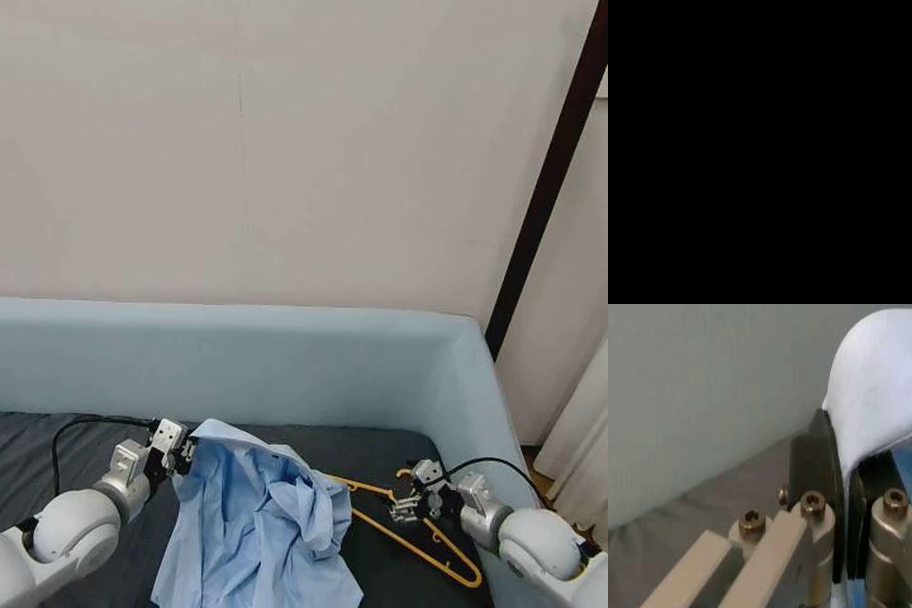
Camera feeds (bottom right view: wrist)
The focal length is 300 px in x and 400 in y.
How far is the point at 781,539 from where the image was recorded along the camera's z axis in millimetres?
79

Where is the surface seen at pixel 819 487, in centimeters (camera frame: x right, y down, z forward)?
(2.1, 0.8, 10.3)

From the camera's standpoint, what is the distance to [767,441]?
604 millimetres

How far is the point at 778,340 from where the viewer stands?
0.511 metres

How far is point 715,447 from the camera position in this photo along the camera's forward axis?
59.0cm

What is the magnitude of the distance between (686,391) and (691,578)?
47.8 centimetres

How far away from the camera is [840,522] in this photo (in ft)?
0.325

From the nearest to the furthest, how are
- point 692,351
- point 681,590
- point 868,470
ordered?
point 681,590 → point 868,470 → point 692,351

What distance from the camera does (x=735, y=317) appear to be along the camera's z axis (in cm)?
48.3

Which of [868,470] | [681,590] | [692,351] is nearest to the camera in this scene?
[681,590]

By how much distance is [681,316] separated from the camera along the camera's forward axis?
469 millimetres

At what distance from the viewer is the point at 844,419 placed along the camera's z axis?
0.121 meters

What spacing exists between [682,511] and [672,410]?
0.139 metres

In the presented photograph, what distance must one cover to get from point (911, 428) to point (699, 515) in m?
0.476

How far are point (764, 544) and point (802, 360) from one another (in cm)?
48.6

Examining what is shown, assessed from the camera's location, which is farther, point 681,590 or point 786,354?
point 786,354

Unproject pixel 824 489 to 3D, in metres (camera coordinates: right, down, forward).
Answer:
(0.022, 0.009, 0.102)

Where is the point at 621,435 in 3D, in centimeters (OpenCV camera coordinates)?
(-23.1, -2.7, 54.4)

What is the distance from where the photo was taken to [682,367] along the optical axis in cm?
50.7

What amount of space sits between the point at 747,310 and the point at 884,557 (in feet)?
1.446

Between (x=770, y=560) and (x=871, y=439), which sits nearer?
(x=770, y=560)

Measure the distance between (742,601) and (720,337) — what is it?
18.22 inches

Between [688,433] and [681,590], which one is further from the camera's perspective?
[688,433]
